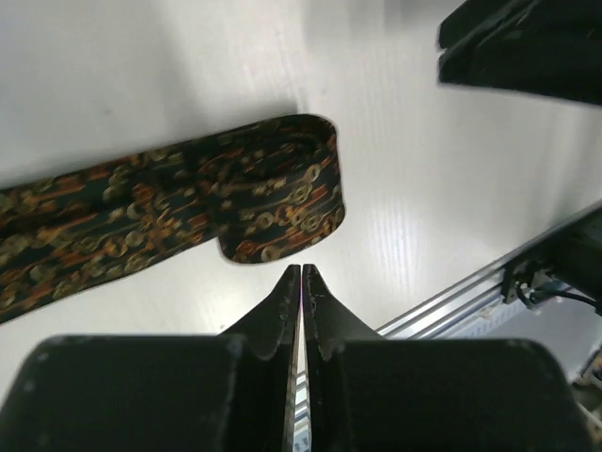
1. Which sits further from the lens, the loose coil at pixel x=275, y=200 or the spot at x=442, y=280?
The spot at x=442, y=280.
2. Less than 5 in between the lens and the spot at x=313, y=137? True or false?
False.
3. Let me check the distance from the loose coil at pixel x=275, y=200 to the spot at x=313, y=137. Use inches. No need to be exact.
2 in.
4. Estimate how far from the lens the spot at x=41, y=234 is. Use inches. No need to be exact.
6 in.
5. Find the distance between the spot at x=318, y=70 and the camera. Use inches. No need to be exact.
8 in.
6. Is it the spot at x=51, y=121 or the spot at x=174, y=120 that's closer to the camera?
The spot at x=51, y=121.
